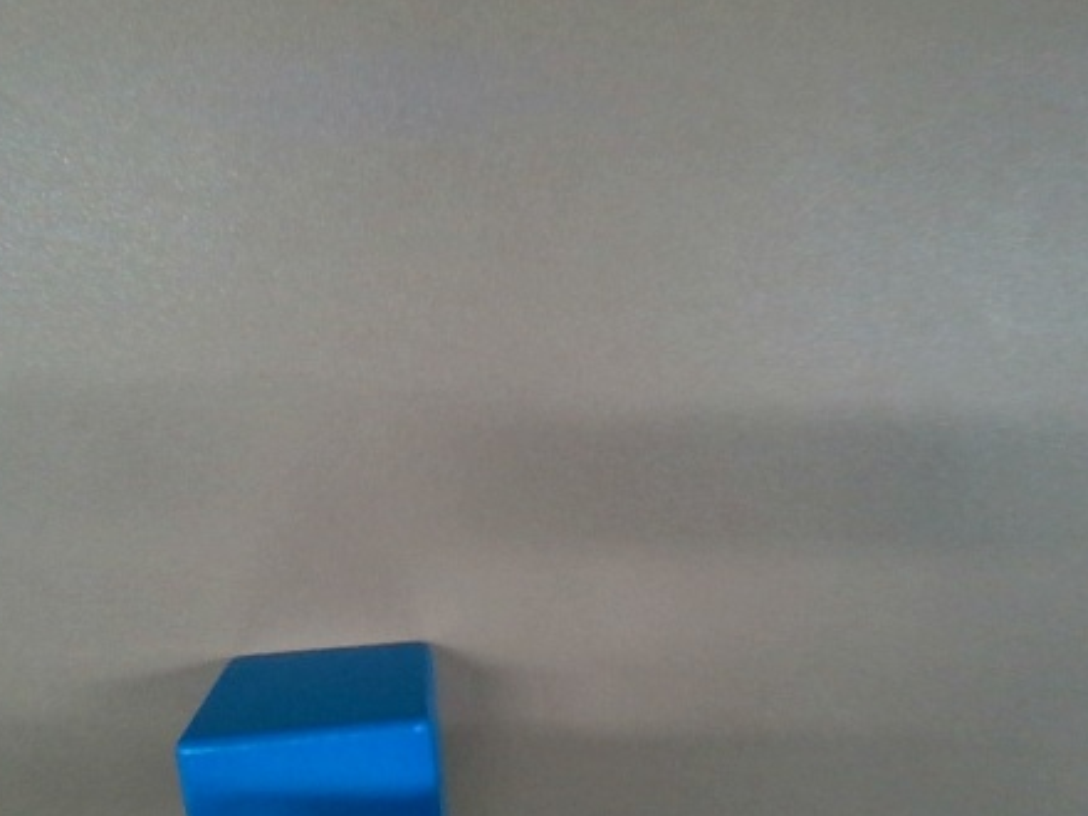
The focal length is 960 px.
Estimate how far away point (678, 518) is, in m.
0.225
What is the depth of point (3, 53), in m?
0.194
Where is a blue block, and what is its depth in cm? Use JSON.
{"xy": [310, 748], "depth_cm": 17.9}
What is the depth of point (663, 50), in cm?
20.2
